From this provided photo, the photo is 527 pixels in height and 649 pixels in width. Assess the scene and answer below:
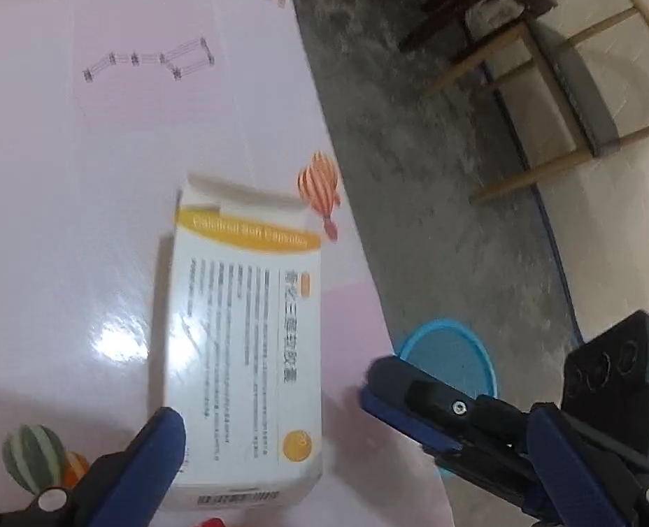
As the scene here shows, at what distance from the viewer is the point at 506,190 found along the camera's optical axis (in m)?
1.057

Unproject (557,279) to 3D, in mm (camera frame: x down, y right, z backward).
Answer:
(45, 810, -1347)

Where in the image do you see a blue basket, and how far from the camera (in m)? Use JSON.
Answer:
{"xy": [445, 351], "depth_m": 0.731}

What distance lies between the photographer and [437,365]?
759mm

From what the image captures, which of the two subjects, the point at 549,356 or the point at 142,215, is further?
the point at 549,356

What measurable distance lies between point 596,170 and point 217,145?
1.373 metres

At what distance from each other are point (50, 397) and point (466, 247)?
1061mm

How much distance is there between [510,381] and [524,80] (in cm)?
104.3

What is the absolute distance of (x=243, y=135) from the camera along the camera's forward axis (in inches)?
9.43

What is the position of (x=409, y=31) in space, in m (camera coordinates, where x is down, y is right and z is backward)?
(-0.768, 0.262, -1.244)

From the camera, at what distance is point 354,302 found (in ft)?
0.826

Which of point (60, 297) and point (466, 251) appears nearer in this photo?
point (60, 297)

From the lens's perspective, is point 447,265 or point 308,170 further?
point 447,265

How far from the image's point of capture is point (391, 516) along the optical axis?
0.728ft

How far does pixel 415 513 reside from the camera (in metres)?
0.232

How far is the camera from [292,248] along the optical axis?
8.27 inches

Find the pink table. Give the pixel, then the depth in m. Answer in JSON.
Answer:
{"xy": [5, 128], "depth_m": 0.163}

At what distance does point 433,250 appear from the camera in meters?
1.013

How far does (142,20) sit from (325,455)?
10.94 inches

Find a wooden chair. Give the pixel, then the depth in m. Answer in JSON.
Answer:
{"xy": [585, 107], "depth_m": 0.873}
